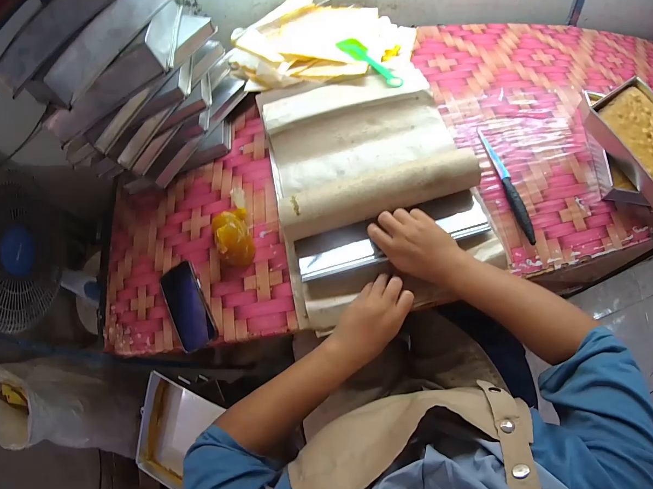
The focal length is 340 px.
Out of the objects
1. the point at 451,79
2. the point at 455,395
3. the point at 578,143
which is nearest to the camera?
the point at 455,395

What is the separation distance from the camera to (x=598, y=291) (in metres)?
0.95

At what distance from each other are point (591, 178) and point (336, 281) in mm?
489

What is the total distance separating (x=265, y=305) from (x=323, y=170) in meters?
0.24

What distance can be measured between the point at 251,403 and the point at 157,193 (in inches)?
18.65

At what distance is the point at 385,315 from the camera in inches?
15.78

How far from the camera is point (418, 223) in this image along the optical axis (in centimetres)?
43.1

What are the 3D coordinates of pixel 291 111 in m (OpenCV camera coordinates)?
(-0.066, -0.232, 0.554)

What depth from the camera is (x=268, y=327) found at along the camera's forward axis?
486 millimetres

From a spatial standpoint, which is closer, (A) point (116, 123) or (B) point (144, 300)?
(A) point (116, 123)

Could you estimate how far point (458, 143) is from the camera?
0.52m

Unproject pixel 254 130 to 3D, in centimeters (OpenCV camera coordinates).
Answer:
(-14.6, -22.3, 62.4)

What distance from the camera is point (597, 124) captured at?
0.40 m

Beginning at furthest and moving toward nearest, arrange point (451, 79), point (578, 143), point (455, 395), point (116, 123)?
1. point (451, 79)
2. point (578, 143)
3. point (116, 123)
4. point (455, 395)

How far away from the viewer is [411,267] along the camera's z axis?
17.21 inches

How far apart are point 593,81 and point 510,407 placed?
0.73 meters

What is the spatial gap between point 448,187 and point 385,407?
0.32 meters

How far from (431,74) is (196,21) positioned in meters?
0.46

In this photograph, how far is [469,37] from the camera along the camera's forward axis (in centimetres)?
61.2

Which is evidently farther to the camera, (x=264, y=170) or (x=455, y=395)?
(x=264, y=170)

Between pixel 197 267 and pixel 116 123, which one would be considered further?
pixel 197 267

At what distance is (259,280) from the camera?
0.52 m

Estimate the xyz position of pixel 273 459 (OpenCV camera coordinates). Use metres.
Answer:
(-0.077, 0.274, 0.364)
